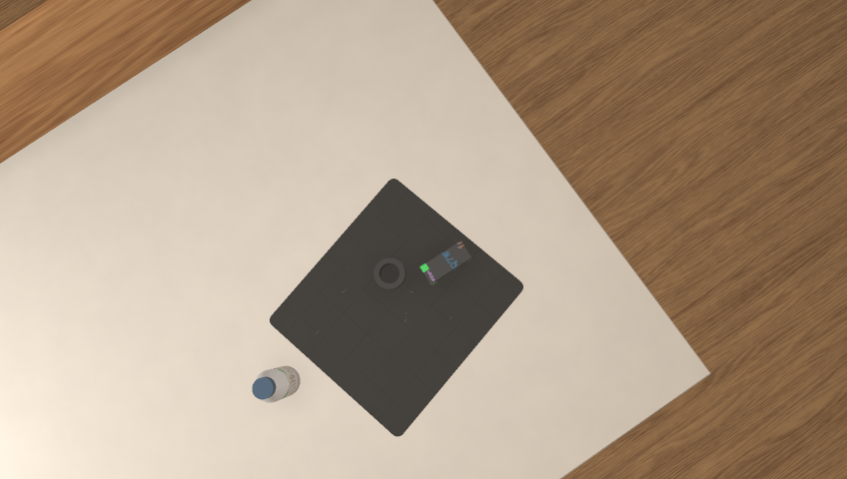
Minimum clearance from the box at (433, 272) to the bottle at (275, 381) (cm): 25.2 centimetres
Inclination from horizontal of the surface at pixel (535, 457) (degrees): 0 degrees
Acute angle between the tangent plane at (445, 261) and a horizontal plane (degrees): 0 degrees
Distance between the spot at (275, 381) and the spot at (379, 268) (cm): 22.9 centimetres
